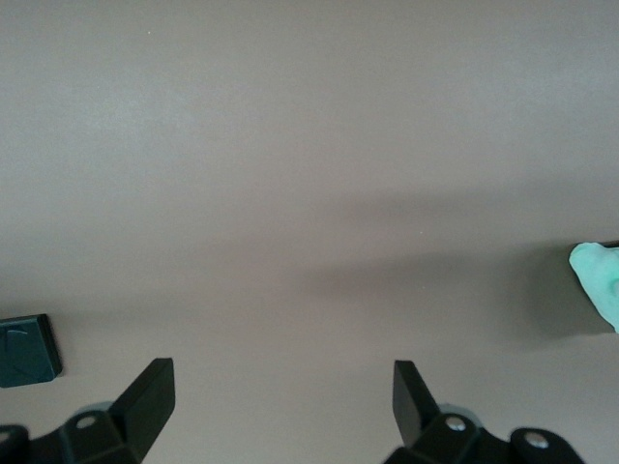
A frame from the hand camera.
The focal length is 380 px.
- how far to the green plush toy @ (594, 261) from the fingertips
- About 16.4 in
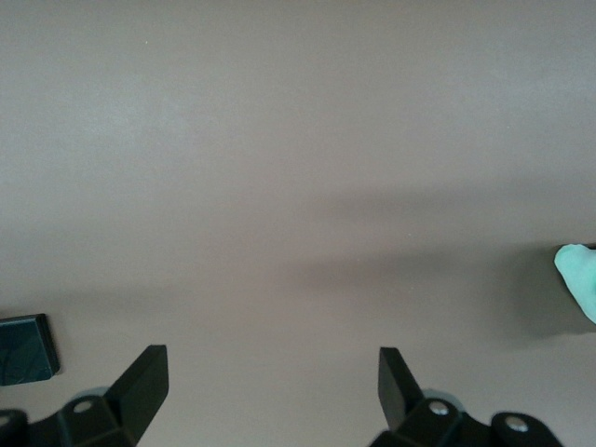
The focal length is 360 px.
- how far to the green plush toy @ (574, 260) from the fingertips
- About 16.6 in
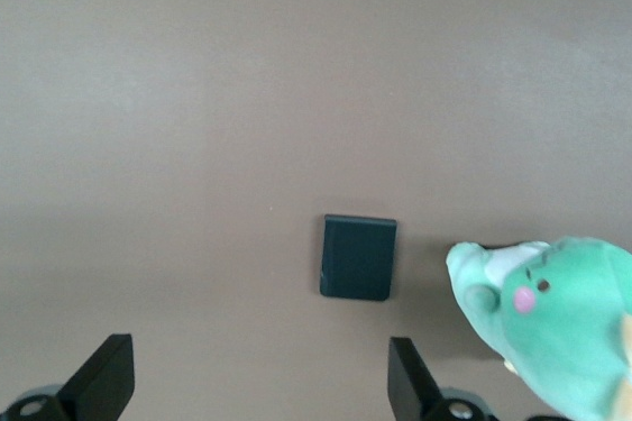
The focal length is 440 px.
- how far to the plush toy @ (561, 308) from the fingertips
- About 8.4 in
